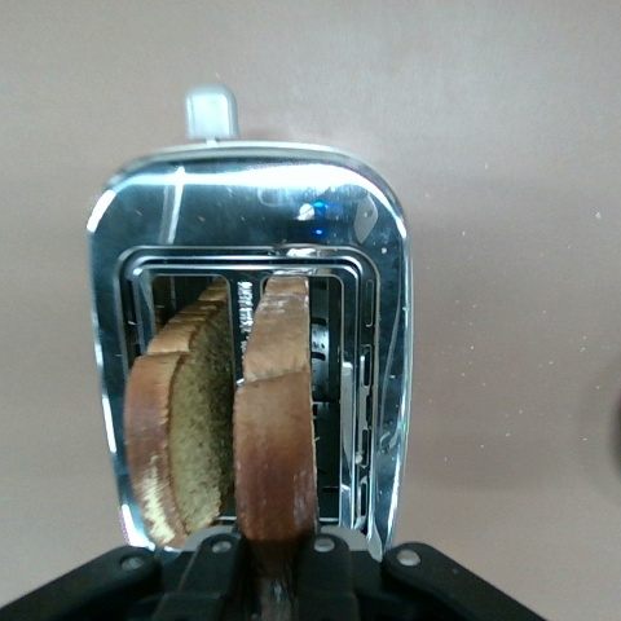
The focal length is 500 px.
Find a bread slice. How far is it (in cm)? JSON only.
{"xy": [181, 384], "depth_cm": 22.4}
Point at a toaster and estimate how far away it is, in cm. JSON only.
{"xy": [221, 210], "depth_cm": 21.8}
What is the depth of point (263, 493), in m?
0.12
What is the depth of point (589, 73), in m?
0.36
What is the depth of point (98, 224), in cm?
22.4
